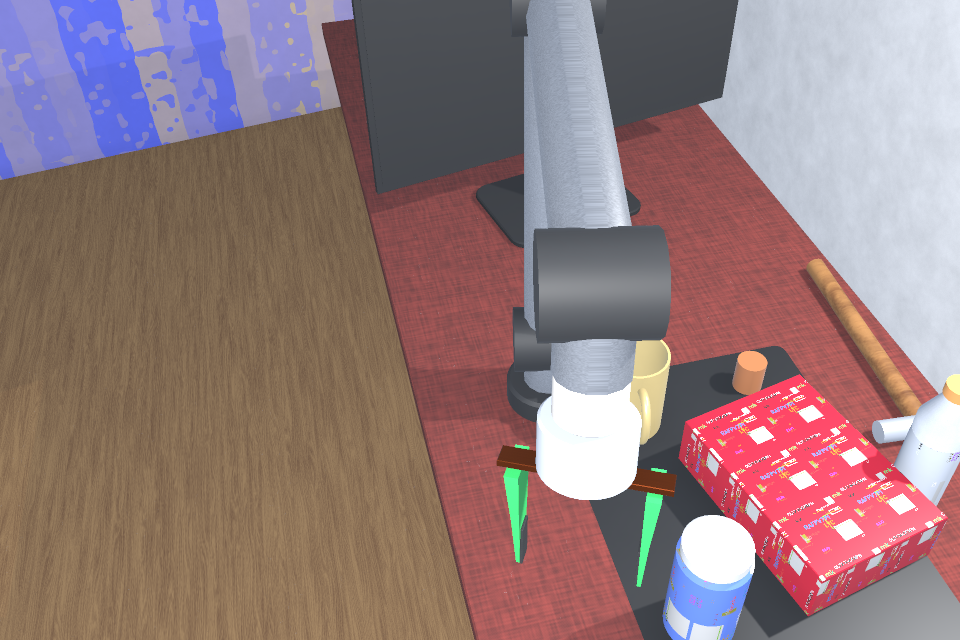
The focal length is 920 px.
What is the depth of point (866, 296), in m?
1.65
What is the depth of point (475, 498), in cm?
102.4
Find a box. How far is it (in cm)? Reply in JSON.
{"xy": [809, 492], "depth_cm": 93.7}
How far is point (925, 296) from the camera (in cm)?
148.6
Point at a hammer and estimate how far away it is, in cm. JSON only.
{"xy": [871, 355], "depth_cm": 114.1}
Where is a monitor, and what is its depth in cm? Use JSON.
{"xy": [474, 83], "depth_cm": 122.7}
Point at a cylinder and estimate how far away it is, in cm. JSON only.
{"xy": [749, 372], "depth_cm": 110.0}
